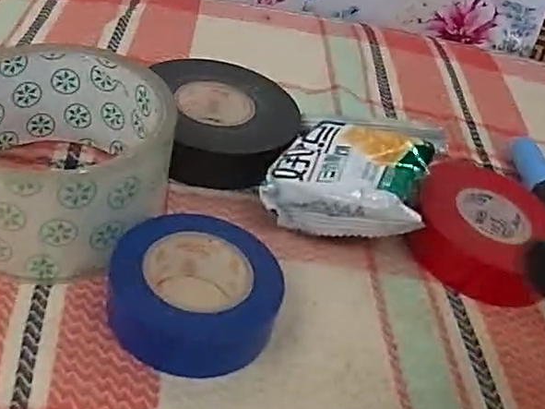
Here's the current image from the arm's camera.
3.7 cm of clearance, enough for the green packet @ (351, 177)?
nope
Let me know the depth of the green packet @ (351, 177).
25.0 cm
